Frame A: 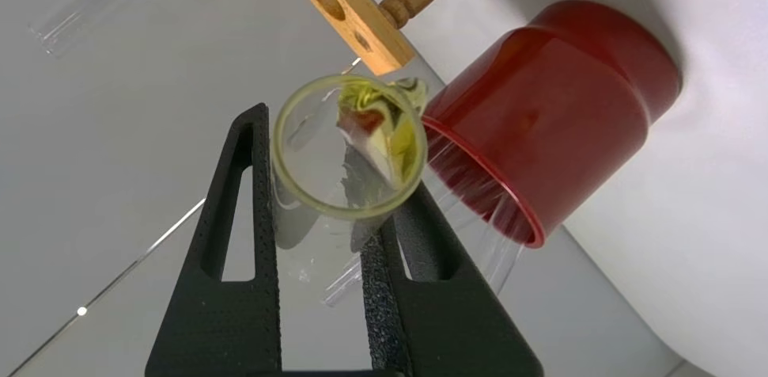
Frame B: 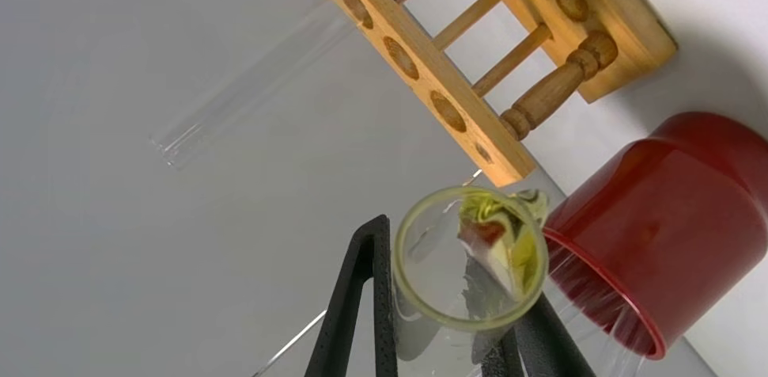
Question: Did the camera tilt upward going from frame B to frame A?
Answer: No.

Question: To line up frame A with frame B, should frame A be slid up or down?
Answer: Down.

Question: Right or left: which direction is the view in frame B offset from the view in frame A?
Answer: Left.

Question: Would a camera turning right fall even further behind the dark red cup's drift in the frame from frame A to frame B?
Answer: No.

